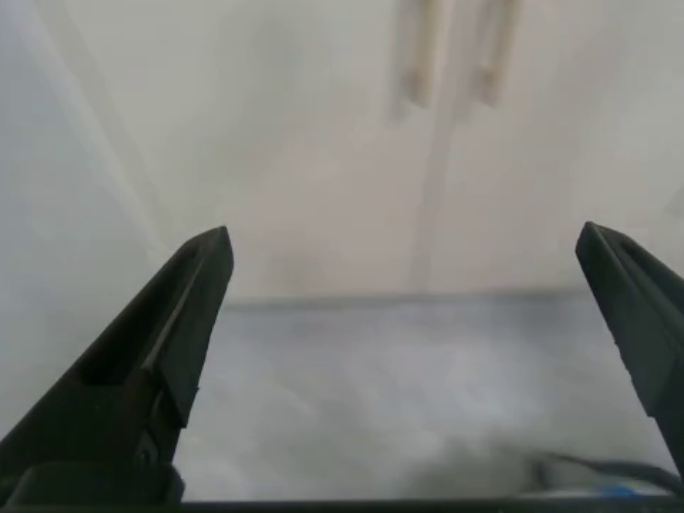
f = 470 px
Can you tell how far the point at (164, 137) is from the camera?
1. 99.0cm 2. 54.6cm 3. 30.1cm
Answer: 2.
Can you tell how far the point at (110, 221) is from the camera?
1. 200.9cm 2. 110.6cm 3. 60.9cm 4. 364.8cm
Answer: 3.
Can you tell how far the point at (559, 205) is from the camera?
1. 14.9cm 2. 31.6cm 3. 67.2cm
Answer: 3.
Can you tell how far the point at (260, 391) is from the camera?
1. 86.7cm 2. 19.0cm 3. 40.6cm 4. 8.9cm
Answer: 1.
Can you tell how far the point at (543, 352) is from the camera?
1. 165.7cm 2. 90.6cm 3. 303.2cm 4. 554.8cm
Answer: 2.
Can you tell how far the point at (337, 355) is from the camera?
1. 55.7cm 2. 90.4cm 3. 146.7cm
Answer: 2.
